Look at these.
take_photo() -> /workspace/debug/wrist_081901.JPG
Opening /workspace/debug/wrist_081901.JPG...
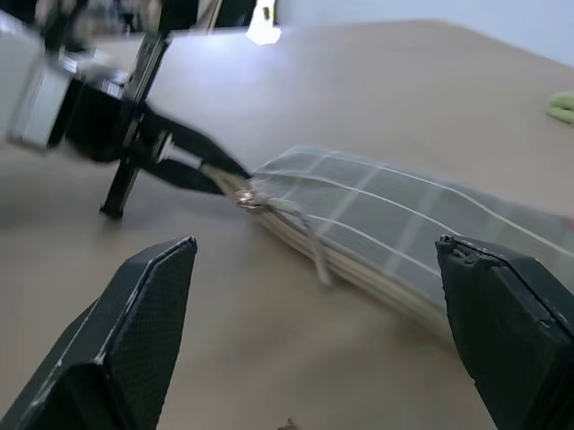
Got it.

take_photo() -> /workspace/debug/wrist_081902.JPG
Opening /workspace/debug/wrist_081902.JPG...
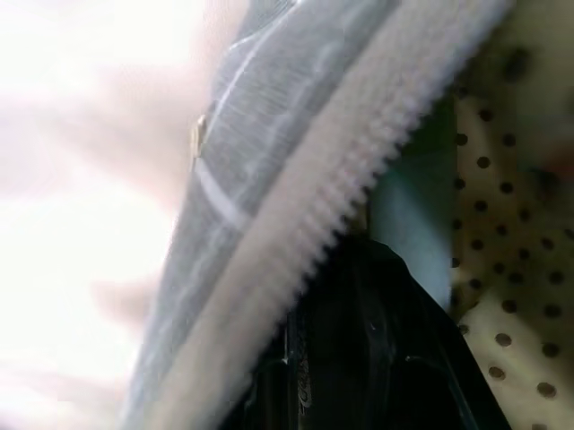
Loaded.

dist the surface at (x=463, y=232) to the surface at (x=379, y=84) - 0.05 metres
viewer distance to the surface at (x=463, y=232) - 0.10 metres
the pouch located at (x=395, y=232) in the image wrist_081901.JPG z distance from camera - 0.20 metres
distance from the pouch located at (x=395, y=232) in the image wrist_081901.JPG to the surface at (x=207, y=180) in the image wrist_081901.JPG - 0.12 metres
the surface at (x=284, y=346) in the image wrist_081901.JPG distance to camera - 0.18 metres
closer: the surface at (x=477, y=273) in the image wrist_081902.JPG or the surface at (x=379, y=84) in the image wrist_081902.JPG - the surface at (x=379, y=84) in the image wrist_081902.JPG
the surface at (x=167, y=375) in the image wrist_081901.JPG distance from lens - 0.08 metres
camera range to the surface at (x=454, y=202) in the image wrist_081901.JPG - 0.22 metres
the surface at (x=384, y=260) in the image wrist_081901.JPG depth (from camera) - 0.19 metres
